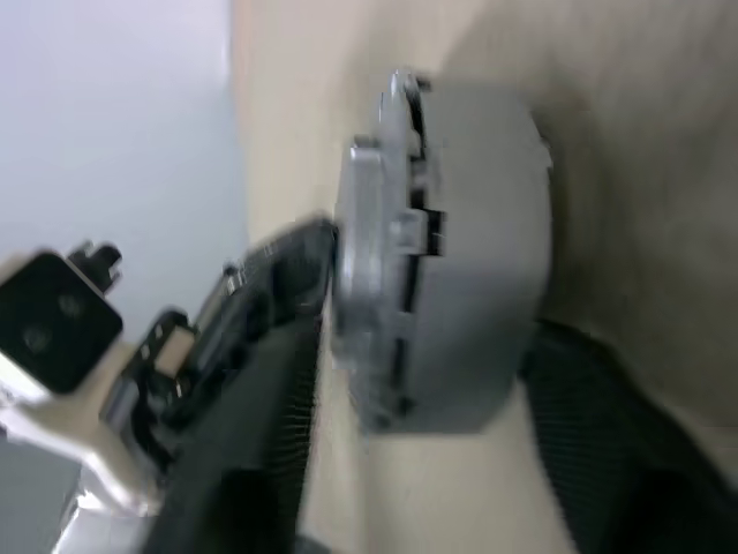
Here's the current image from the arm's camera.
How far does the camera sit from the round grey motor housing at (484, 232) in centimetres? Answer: The distance from the camera to the round grey motor housing at (484, 232) is 8.0cm.
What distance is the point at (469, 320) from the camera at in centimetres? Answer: In this image, the depth of the point at (469, 320) is roughly 8.5cm.
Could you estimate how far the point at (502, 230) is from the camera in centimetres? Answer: The distance between the lens and the point at (502, 230) is 8.0cm.
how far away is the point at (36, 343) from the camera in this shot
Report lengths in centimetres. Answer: The range from the camera to the point at (36, 343) is 15.3cm.
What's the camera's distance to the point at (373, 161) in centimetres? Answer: From the lens, the point at (373, 161) is about 9.0cm away.
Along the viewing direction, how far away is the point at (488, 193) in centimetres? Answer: The camera's distance to the point at (488, 193) comes out to 8.1cm.
